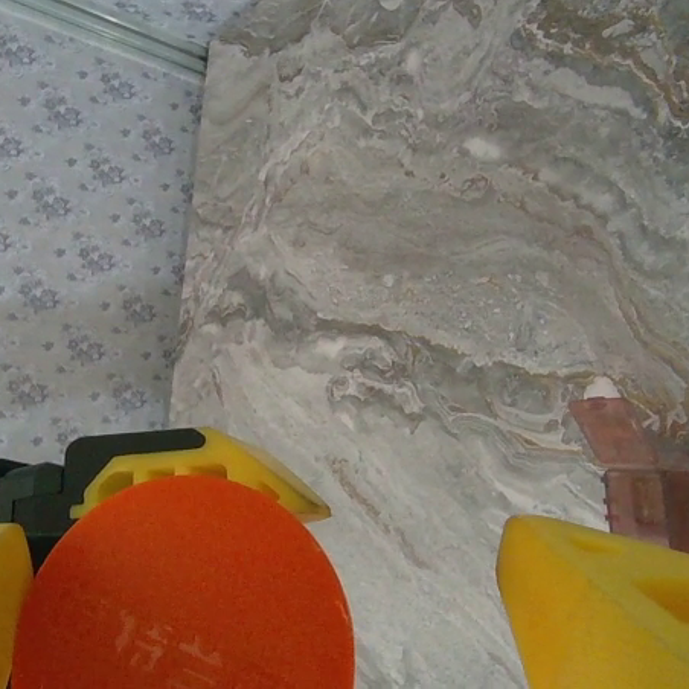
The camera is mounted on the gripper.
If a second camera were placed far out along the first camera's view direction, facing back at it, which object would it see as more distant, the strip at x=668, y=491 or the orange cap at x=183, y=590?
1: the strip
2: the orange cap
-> 2
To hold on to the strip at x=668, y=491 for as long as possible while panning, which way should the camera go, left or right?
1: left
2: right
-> 2
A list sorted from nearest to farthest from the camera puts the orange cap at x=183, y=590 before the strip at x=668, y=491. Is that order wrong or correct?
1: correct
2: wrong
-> 1
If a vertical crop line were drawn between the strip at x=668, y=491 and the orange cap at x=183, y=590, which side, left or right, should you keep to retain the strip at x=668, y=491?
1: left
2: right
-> 2
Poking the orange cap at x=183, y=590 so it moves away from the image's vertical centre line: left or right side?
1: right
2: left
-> 1
